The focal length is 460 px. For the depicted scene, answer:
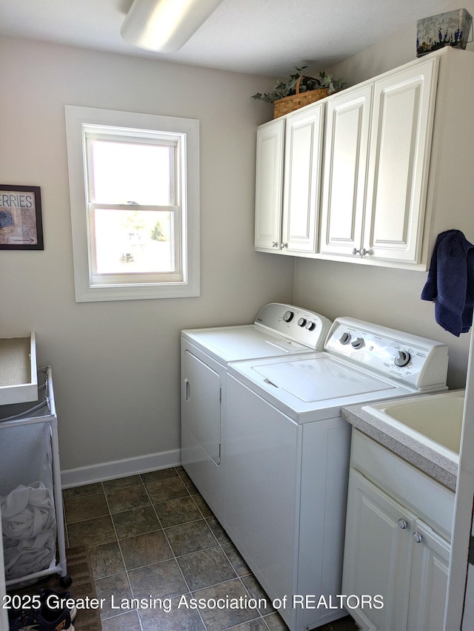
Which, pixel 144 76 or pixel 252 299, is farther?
pixel 252 299

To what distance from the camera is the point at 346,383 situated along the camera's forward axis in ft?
6.49

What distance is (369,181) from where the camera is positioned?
1.98 m

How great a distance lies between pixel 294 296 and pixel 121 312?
1.21 meters

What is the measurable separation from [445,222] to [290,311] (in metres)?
1.23

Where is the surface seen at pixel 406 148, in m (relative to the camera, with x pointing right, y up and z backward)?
(0.66, 0.65, -1.77)

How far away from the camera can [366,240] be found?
6.66ft

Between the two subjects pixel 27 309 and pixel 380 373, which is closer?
pixel 380 373

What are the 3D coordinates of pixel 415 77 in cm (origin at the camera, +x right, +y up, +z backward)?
(66, 89, -170)

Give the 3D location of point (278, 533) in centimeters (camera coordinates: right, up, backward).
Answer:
(17, -88, -183)

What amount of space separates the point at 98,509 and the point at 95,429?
472 millimetres

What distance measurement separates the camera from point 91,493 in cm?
277

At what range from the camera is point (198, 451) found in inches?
108

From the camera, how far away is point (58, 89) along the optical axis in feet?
8.05

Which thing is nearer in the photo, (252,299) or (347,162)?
(347,162)

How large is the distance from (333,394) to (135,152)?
190 cm

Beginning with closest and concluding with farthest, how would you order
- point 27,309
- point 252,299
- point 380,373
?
1. point 380,373
2. point 27,309
3. point 252,299

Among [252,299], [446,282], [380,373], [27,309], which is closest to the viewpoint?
[446,282]

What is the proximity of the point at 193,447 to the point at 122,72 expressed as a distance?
2.24 meters

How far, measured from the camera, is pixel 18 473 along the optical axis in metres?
2.10

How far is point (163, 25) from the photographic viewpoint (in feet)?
6.41

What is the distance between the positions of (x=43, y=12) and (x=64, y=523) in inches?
100.0

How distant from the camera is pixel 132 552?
2.28 meters
